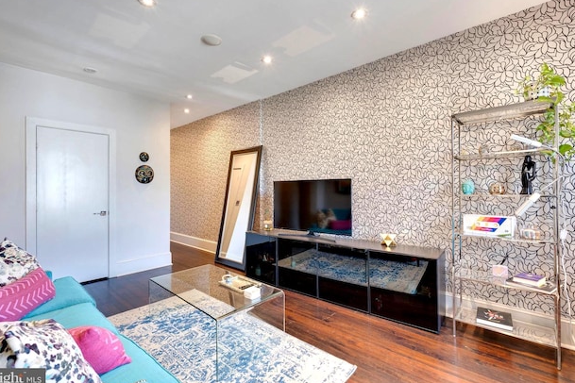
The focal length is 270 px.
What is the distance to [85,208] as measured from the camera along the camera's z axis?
375 centimetres

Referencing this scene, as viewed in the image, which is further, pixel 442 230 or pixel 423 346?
pixel 442 230

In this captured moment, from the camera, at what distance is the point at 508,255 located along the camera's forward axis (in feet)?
8.03

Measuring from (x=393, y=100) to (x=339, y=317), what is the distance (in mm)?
2391

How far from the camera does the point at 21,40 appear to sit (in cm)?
264

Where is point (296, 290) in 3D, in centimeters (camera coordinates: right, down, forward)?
(11, 123, 344)

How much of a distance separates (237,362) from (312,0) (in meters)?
2.84

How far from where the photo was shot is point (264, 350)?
215 centimetres

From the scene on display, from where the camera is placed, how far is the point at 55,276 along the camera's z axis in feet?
11.5

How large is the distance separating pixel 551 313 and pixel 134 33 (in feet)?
14.4

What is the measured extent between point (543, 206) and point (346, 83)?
2.32 metres

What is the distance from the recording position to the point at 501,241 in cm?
248

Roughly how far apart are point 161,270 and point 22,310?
8.74ft

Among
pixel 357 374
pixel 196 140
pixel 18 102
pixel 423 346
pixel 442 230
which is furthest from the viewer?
pixel 196 140

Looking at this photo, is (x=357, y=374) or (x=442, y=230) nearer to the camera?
(x=357, y=374)

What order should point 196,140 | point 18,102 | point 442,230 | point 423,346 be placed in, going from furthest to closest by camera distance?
1. point 196,140
2. point 18,102
3. point 442,230
4. point 423,346

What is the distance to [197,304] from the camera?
2.04m

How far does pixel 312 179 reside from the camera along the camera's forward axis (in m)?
3.76

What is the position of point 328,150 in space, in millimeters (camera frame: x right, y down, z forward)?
(539, -551, 3647)

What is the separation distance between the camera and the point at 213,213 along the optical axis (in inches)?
211

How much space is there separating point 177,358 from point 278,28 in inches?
115

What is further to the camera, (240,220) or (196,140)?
(196,140)

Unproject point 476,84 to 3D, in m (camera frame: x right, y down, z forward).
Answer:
(1.76, -1.00, 2.57)
